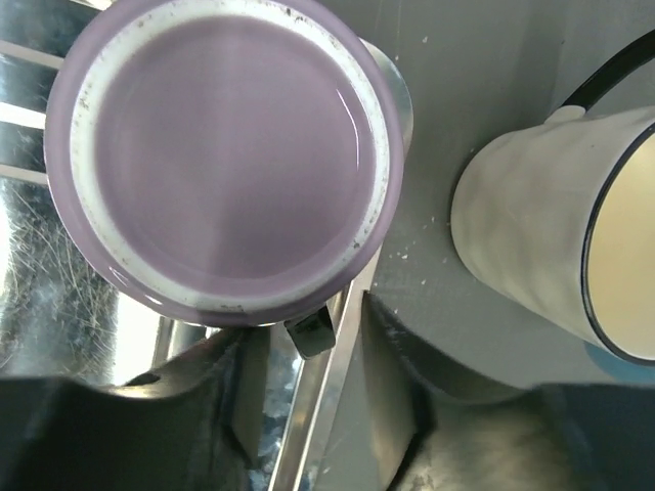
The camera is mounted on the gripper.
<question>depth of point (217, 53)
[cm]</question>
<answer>Approx. 8.5 cm</answer>
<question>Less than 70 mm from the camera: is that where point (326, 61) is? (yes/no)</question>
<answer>No</answer>
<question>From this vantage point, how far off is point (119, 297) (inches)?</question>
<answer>Approx. 6.8 in</answer>
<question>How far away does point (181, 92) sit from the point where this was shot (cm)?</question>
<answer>Approx. 8.6 cm</answer>
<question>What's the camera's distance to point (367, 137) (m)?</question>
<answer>Approx. 0.096 m</answer>
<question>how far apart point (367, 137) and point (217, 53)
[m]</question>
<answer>Approx. 0.038 m</answer>
